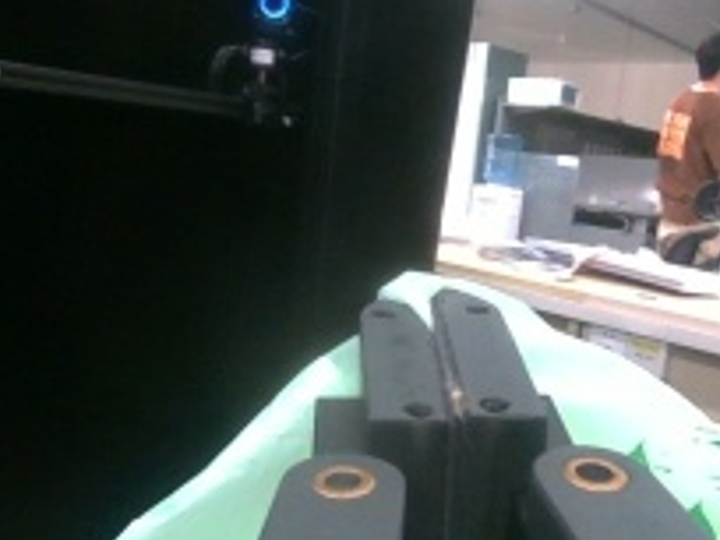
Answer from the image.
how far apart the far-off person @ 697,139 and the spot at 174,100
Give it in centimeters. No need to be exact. Roughly 239 cm.
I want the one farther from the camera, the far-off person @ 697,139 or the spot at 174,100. The far-off person @ 697,139 lies farther out.
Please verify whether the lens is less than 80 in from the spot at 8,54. yes
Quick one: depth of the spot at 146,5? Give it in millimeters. Its depth is about 1343 mm.
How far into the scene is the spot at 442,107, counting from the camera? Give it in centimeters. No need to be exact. About 148 cm from the camera.
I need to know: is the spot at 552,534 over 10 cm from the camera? no
